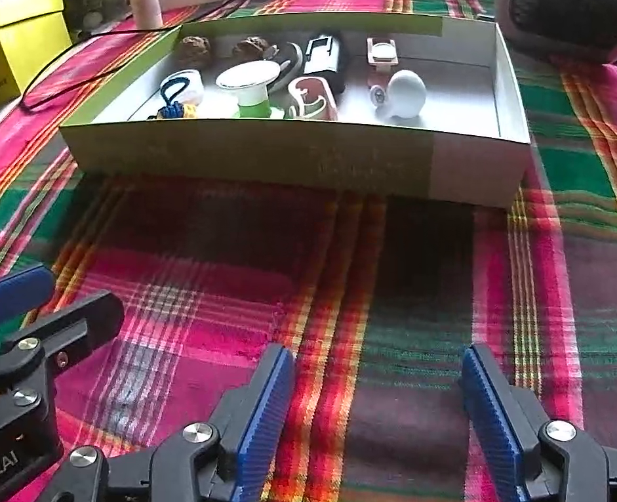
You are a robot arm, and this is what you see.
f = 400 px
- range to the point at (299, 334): 13.5 cm
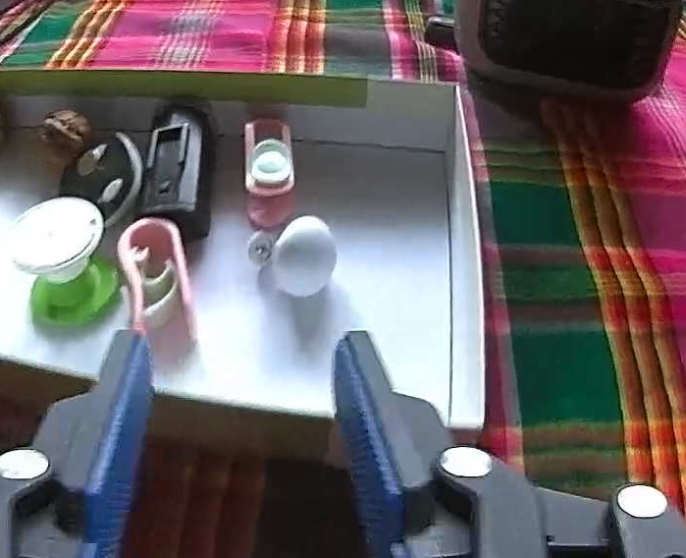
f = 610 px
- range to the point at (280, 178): 21.2 cm
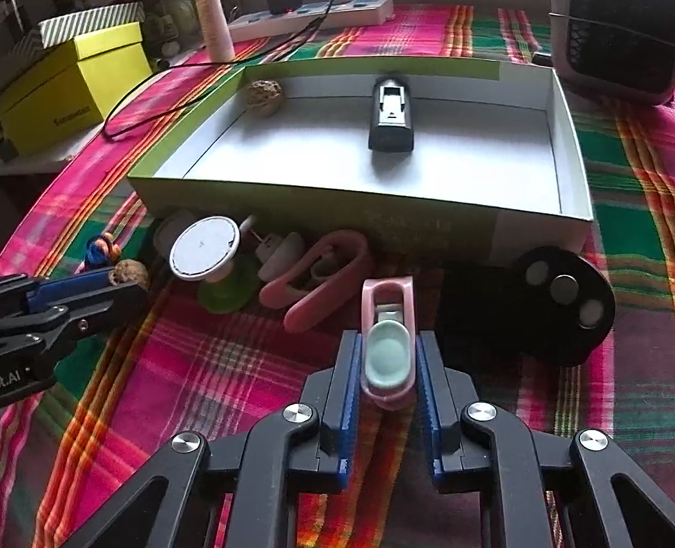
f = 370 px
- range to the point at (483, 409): 7.6 cm
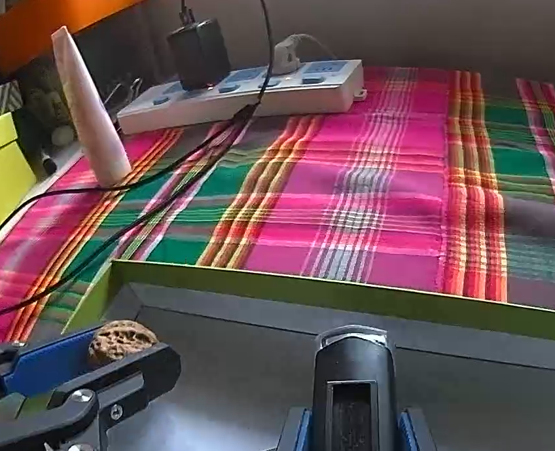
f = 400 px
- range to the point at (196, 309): 18.2 cm
